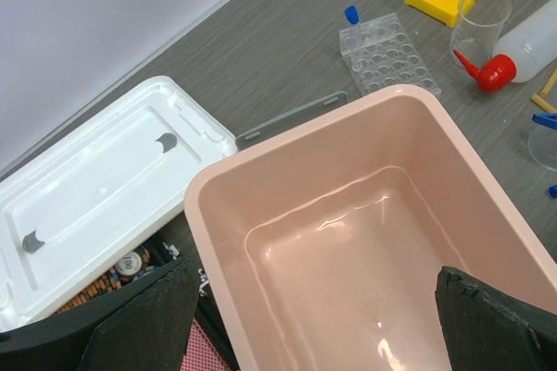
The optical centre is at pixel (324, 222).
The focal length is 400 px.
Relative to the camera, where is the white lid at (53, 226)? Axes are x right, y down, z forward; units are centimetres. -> (-30.0, 0.4, 44.0)
